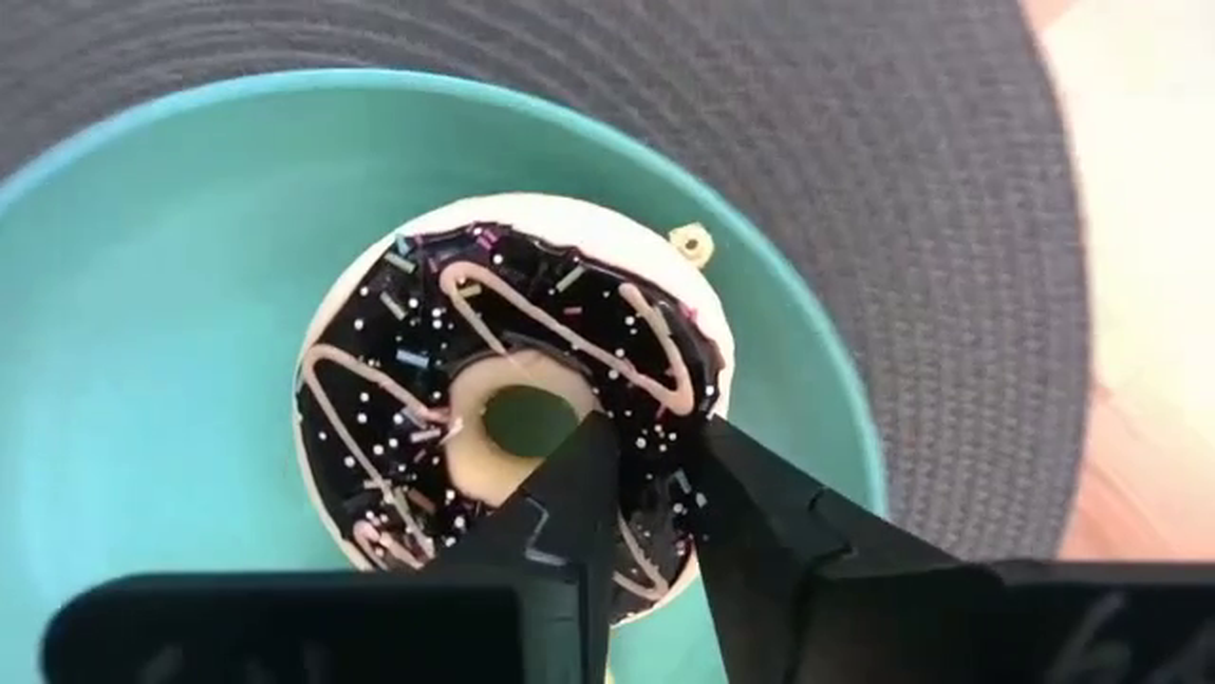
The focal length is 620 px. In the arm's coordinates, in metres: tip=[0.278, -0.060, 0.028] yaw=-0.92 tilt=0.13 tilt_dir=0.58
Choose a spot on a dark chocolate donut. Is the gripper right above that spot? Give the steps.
Dark chocolate donut: pixel (380, 398)
Spot straight below the gripper: (665, 447)
Offset right in the picture: about -0.047 m
Offset up in the picture: about 0.011 m
Picture right, in the arm's axes = (cos(yaw), sin(yaw)) = (cos(-0.92), sin(-0.92)) = (0.606, -0.796)
Picture up, in the arm's axes = (-sin(yaw), cos(yaw)) = (0.796, 0.606)
Move = offset right * picture right + offset up * picture up = -0.047 * (0.606, -0.796) + 0.011 * (0.796, 0.606) = (-0.020, 0.044) m
Goal = tip + move = (0.278, -0.060) + (-0.020, 0.044) = (0.258, -0.016) m
Distance to move = sqrt((-0.020)^2 + 0.044^2) = 0.048 m
Lined up (within 0.02 m)? 0.048 >= 0.02, so no
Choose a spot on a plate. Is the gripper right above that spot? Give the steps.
Plate: pixel (154, 342)
Spot straight below the gripper: (665, 447)
Offset right in the picture: about -0.109 m
Offset up in the picture: about 0.012 m
Picture right, in the arm's axes = (cos(yaw), sin(yaw)) = (cos(-0.92), sin(-0.92)) = (0.606, -0.796)
Picture up, in the arm's axes = (-sin(yaw), cos(yaw)) = (0.796, 0.606)
Move = offset right * picture right + offset up * picture up = -0.109 * (0.606, -0.796) + 0.012 * (0.796, 0.606) = (-0.057, 0.094) m
Goal = tip + move = (0.278, -0.060) + (-0.057, 0.094) = (0.221, 0.034) m
Distance to move = sqrt((-0.057)^2 + 0.094^2) = 0.110 m
Lined up (within 0.02 m)? 0.110 >= 0.02, so no
